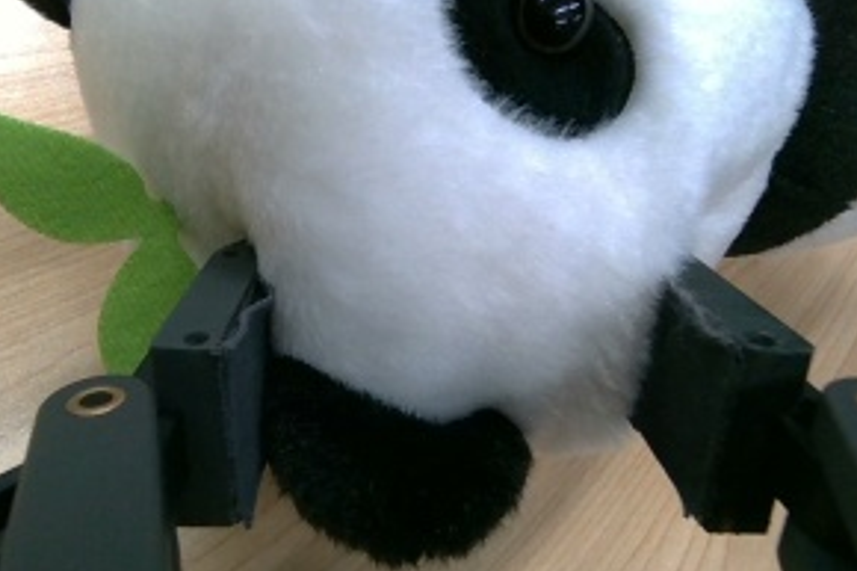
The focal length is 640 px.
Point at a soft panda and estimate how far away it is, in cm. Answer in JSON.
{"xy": [497, 113], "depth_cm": 8.4}
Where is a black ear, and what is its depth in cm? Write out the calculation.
Position in the image: (400, 483)
Endpoints: (367, 551), (401, 416)
Span in pixels = √((401 − 367)² + (551 − 416)²) = 139 px
Actual span ≈ 2.0 cm
Distance from the camera = focal length × actual span ÷ span in pixels = 640 × 2.0 ÷ 139 = 9.2 cm
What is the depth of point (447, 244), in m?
0.09
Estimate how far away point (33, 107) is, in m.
0.16
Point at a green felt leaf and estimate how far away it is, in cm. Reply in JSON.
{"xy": [158, 270], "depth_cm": 10.9}
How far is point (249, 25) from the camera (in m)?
0.09
